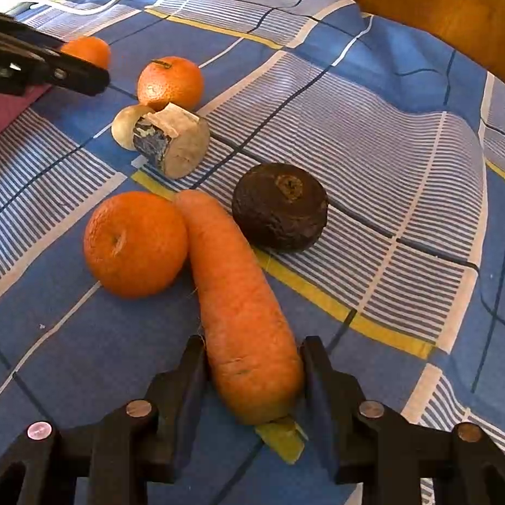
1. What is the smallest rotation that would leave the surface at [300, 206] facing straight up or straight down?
9°
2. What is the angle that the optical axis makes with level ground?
61°
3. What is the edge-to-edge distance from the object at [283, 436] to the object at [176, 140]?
4.5 inches
